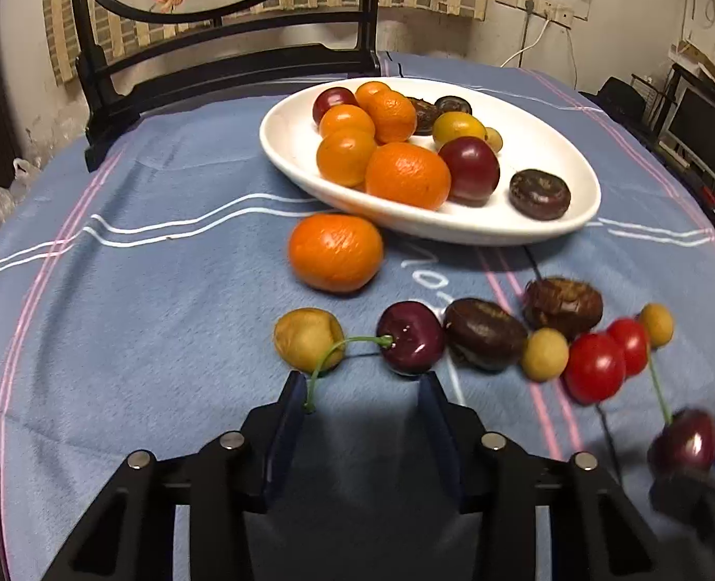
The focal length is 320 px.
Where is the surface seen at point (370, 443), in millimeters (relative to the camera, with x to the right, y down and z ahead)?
(5, 57, 110)

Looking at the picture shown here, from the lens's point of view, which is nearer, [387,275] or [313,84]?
[387,275]

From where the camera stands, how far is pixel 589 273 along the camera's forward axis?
16.4 cm

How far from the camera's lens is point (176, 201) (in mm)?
197

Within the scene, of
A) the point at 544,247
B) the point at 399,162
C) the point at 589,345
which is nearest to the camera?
the point at 589,345

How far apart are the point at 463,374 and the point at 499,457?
6.3 cm

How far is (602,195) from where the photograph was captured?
0.23 metres

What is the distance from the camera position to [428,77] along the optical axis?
388 millimetres

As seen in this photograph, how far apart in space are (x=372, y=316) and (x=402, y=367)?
0.03 m

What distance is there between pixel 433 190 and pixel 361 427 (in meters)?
0.11

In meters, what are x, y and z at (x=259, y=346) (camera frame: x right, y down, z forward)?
(-0.043, 0.024, 0.132)

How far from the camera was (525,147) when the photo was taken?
0.24 m

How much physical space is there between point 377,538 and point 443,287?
116 millimetres

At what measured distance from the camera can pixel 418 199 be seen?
0.491 feet

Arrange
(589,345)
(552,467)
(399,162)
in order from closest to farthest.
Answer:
(552,467) → (589,345) → (399,162)

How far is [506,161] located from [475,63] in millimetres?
440

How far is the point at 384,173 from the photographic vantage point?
14.8cm

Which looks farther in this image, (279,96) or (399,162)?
(279,96)

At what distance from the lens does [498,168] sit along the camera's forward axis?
0.17 meters

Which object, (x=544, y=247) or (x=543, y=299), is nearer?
(x=543, y=299)

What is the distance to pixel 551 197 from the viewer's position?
165 millimetres

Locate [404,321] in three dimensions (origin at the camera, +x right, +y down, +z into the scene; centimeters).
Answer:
(1.8, 1.2, 12.1)

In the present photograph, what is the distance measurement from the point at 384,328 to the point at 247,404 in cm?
6.3
